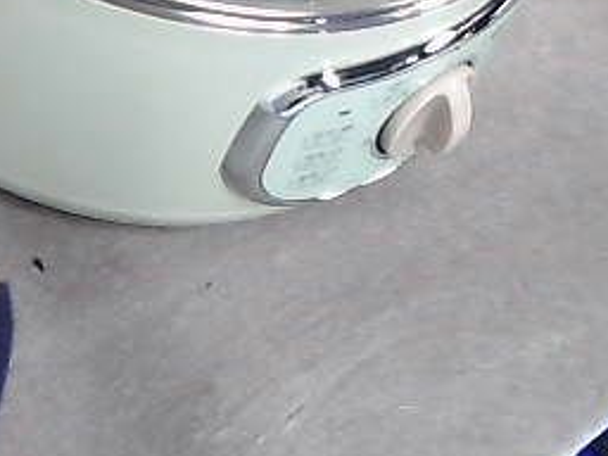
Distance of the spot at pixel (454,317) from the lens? 0.409 meters
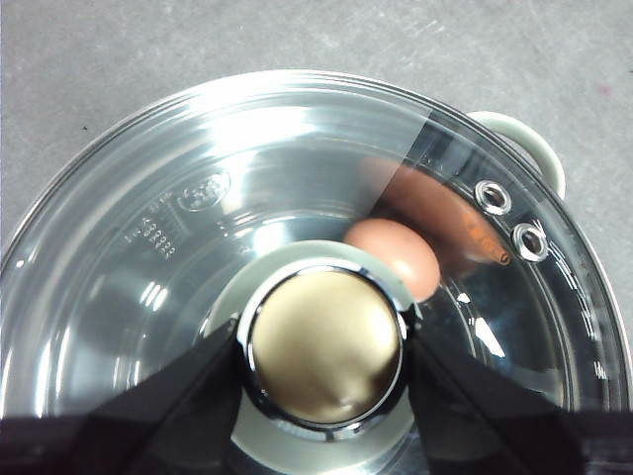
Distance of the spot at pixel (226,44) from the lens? 0.384 meters
